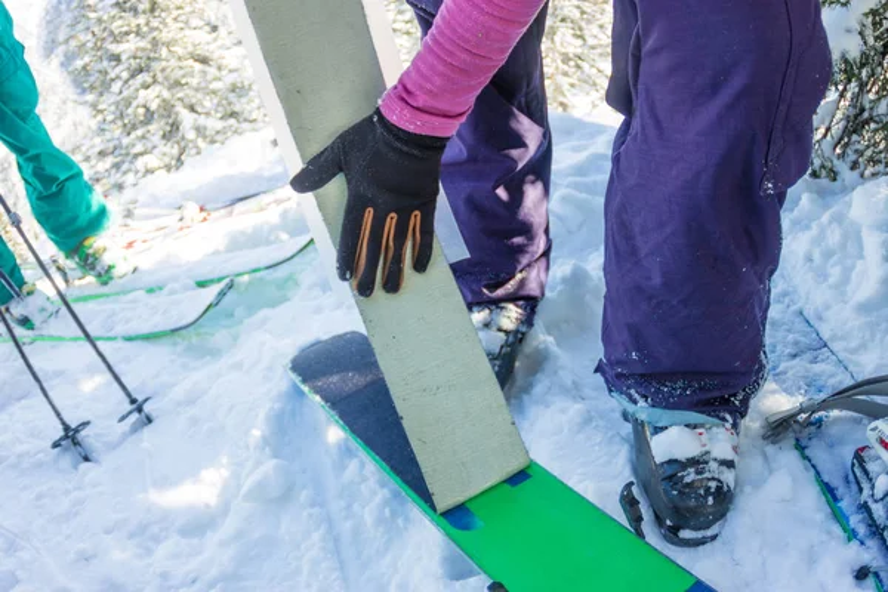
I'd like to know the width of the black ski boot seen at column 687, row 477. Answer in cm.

The span of the black ski boot seen at column 687, row 477 from edge to edge is 11.8cm.

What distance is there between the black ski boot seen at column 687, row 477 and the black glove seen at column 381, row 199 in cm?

The distance of the black ski boot seen at column 687, row 477 from the black glove seen at column 381, row 199 is about 49.7cm.

